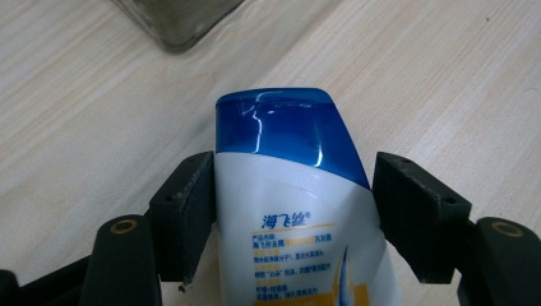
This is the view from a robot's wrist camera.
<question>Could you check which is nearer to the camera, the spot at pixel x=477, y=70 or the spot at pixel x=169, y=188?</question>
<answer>The spot at pixel x=169, y=188</answer>
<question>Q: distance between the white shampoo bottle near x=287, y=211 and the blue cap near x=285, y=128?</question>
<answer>0.024 m</answer>
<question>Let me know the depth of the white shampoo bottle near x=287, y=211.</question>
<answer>0.073 m</answer>
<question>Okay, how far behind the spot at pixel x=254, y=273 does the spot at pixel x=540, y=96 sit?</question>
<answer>0.065 m</answer>
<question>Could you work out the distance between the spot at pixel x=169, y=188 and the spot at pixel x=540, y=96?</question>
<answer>0.175 m</answer>
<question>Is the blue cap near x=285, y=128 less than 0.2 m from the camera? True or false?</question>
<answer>True</answer>
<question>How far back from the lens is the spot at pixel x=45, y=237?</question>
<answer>0.107 m</answer>
